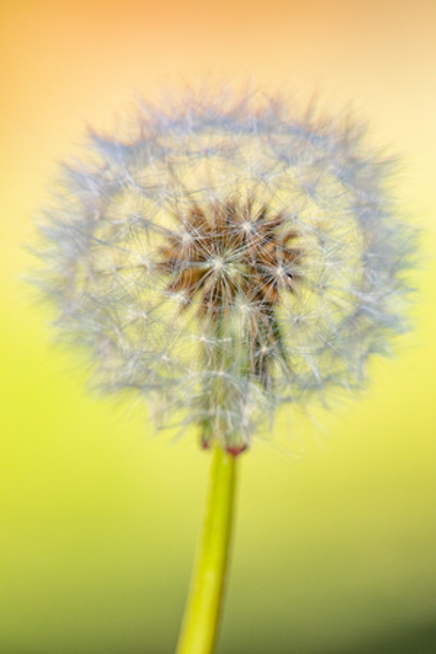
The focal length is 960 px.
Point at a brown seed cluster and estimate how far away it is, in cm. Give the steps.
Pixel: (234, 269)
Edges: (195, 204), (269, 381)
Size in the image = √((269 - 195)² + (381 - 204)²) = 192 px
True size ≈ 2.2 cm
Depth = focal length · true size / size in the image = 960 · 2.2 / 192 = 11.0 cm
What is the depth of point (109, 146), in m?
0.124
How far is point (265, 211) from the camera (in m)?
0.112
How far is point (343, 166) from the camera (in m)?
0.120
